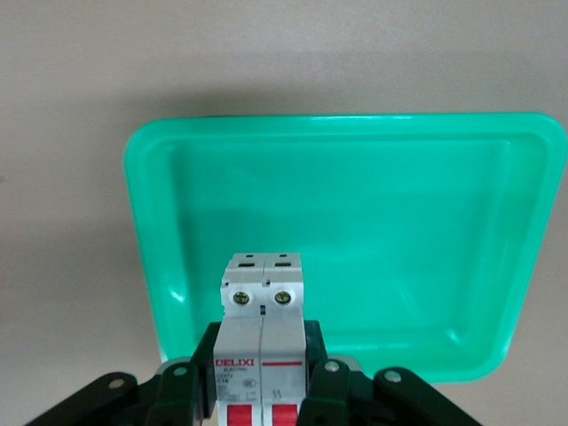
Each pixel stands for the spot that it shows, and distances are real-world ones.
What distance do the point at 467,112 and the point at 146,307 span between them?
324 millimetres

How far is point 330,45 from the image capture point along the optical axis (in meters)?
0.248

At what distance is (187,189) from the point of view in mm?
287

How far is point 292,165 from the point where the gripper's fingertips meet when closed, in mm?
154

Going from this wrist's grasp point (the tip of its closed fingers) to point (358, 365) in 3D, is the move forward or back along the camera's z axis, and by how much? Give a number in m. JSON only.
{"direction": "back", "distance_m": 0.037}

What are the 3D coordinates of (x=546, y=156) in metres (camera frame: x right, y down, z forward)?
(0.192, -0.043, 0.252)

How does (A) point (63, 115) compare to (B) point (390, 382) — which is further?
(A) point (63, 115)

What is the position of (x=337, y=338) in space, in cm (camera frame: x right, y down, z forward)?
(5.2, 12.6, 34.9)

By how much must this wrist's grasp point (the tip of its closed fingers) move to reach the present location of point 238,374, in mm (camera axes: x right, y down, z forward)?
(-7, 2, -33)

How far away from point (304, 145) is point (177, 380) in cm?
20.3

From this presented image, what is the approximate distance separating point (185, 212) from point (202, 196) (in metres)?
0.022

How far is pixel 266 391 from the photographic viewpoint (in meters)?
0.132

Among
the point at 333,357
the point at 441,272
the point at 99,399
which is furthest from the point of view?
the point at 441,272

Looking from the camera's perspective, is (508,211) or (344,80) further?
(508,211)

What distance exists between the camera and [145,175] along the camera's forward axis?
0.257 meters

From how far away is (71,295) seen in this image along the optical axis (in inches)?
12.80

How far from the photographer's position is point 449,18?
0.242 metres

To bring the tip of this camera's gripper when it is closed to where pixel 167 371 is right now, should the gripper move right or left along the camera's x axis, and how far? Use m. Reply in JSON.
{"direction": "left", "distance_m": 0.029}

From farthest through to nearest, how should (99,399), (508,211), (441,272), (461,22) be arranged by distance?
(441,272) > (508,211) > (461,22) > (99,399)

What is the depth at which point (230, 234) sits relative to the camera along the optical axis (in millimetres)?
303

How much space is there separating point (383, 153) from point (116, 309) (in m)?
0.288

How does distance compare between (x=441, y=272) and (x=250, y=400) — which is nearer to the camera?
(x=250, y=400)

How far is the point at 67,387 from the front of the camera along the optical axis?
37.0 cm

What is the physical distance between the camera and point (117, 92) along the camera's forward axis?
0.256 metres

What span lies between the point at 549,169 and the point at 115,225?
351 millimetres

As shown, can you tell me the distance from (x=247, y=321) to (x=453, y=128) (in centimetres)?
20.3

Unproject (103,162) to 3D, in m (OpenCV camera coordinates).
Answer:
(-0.148, -0.042, 0.277)
